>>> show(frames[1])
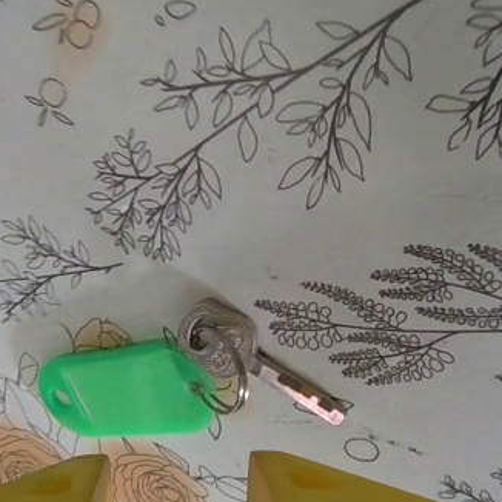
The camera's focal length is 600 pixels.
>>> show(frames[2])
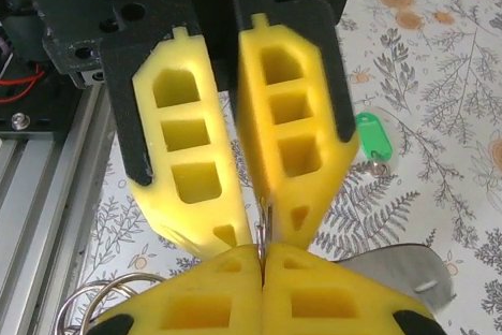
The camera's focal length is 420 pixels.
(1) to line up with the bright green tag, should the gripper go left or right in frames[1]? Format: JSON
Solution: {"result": "left"}
